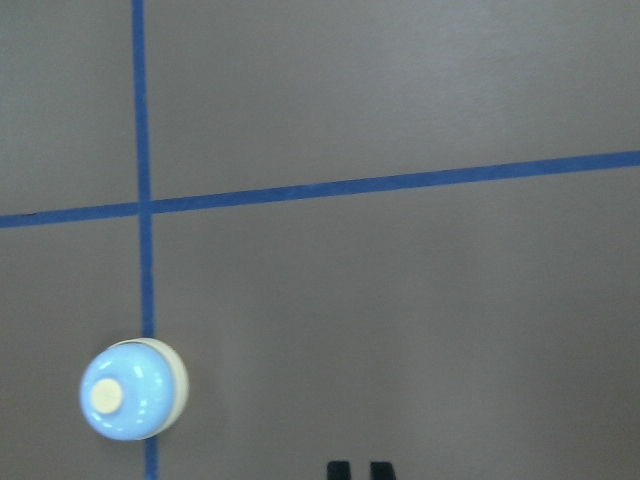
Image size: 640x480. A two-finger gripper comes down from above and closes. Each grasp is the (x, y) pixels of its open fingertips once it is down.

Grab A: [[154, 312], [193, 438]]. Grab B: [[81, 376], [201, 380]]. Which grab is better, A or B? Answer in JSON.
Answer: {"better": "B", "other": "slips"}

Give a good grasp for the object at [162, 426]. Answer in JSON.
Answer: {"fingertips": [[120, 325], [160, 451]]}

